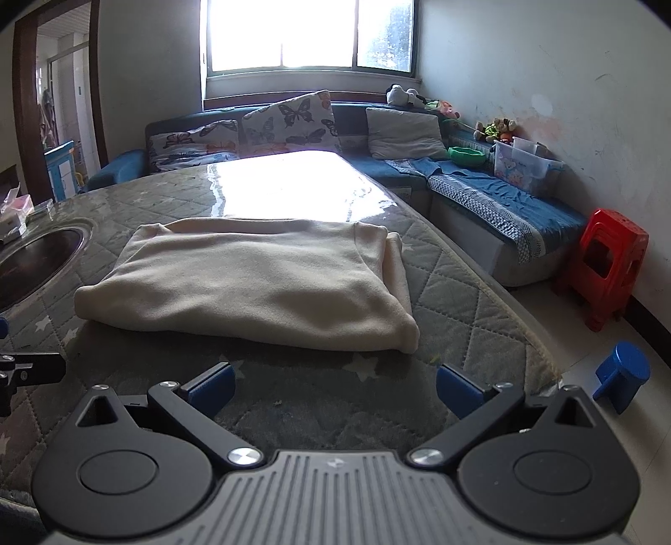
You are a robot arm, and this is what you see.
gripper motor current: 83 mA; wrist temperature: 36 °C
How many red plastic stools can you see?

Just one.

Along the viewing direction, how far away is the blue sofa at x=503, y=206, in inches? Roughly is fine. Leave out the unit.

53

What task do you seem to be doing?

Folding a cream cloth.

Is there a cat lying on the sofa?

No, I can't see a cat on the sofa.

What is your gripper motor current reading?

My gripper motor current is 83 mA.

